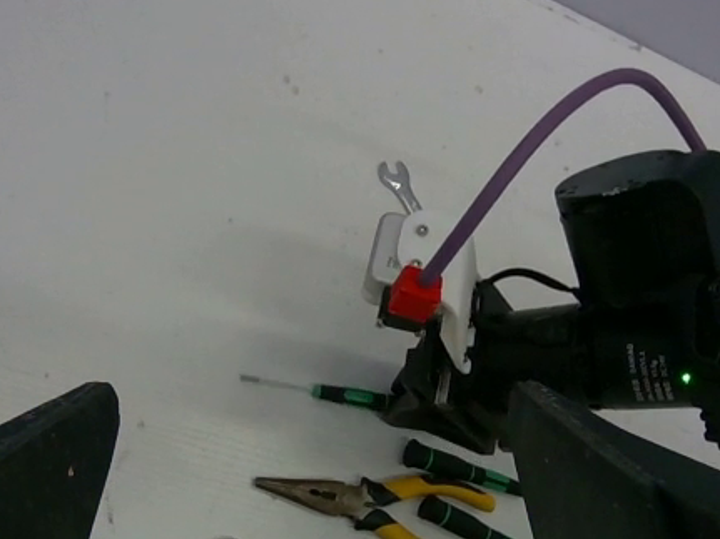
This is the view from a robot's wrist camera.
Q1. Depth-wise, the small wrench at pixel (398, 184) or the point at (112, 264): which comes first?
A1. the point at (112, 264)

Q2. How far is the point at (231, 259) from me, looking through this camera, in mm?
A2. approximately 442 millimetres

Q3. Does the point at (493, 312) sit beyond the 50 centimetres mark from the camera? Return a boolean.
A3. false

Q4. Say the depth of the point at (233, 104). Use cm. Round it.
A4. approximately 49 centimetres

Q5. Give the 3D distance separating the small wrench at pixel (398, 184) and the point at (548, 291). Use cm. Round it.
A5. approximately 15 centimetres

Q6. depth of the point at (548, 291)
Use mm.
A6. approximately 541 millimetres

